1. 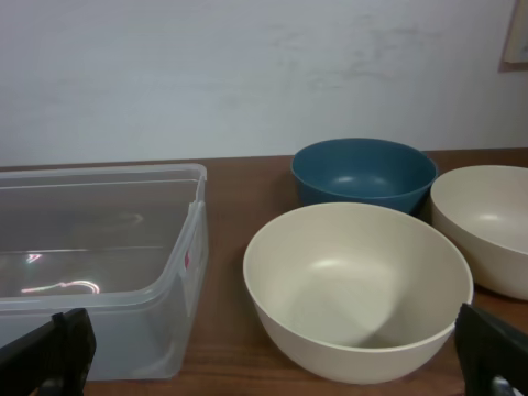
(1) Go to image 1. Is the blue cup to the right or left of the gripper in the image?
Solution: right
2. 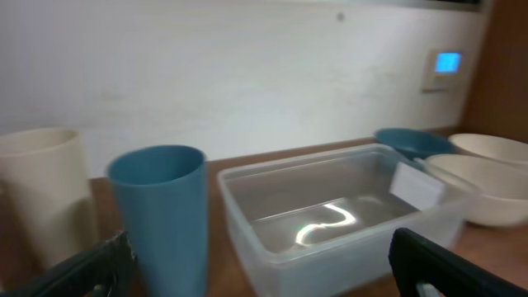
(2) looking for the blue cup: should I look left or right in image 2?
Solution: left
